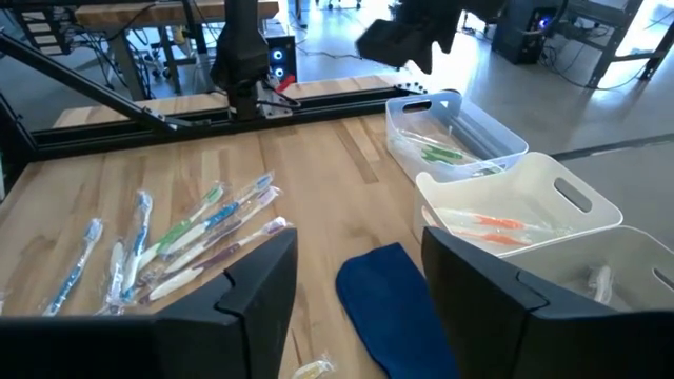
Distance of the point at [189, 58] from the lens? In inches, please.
Around 106.3 in.

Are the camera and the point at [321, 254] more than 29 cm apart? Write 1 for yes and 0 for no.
1

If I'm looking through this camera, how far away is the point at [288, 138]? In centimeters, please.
Around 62.4 cm.

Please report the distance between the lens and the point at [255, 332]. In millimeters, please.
Around 67 mm.

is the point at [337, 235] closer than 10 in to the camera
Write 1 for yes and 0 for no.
0

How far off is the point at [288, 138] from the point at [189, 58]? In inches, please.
Around 98.9 in.

